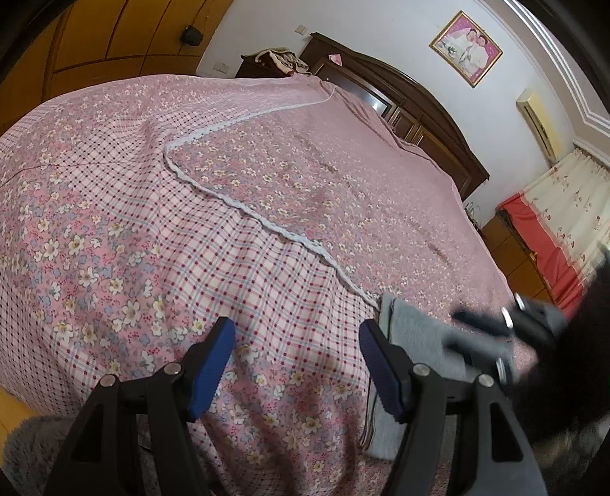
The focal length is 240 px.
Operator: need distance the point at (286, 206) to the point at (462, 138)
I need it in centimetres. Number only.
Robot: 224.6
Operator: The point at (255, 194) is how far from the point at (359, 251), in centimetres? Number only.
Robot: 12.0
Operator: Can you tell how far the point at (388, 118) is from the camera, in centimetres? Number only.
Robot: 170.7
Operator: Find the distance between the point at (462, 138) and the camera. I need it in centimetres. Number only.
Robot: 165.0
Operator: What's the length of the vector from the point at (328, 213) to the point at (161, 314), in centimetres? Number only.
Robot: 19.6
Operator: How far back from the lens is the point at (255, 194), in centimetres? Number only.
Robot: 21.1
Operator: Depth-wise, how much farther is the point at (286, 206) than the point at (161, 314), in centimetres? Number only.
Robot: 12.2
